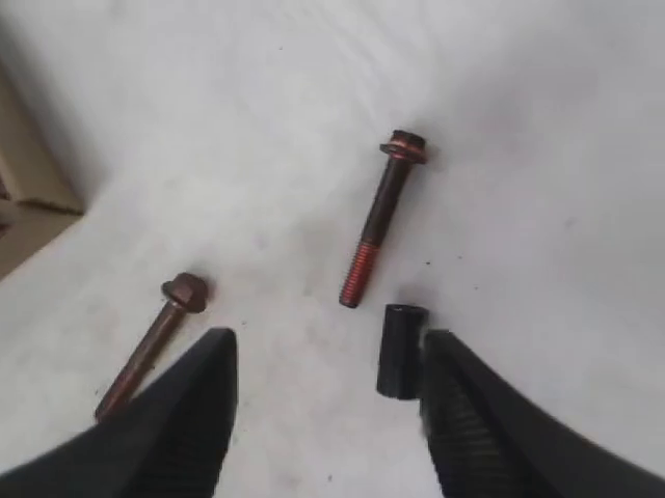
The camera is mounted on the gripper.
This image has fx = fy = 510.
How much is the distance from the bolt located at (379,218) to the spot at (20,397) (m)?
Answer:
0.184 metres.
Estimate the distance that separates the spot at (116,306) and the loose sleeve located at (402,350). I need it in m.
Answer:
0.129 metres.
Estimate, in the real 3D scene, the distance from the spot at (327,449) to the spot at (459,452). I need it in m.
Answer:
0.130 metres.
